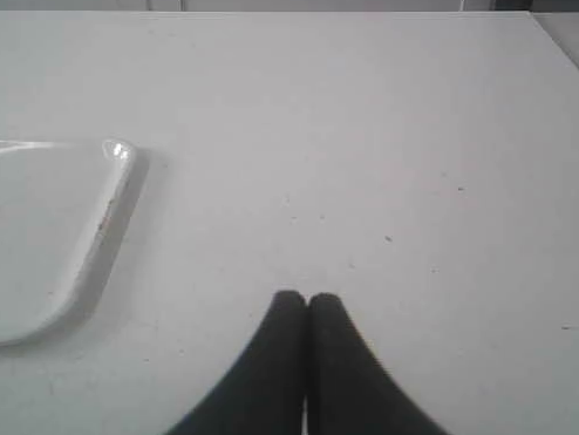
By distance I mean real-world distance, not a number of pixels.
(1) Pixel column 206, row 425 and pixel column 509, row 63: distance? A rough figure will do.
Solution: 56 cm
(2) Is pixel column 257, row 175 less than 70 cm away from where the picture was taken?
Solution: yep
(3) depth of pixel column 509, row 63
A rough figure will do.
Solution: 55 cm
